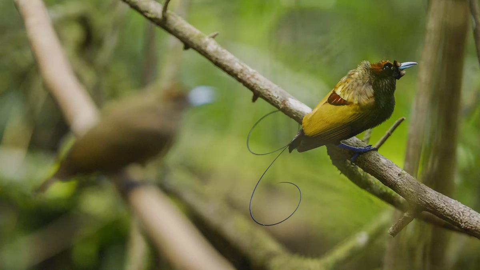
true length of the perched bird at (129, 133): 18.0 centimetres
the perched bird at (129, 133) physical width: 5.8 centimetres
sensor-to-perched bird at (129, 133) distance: 54.3 centimetres
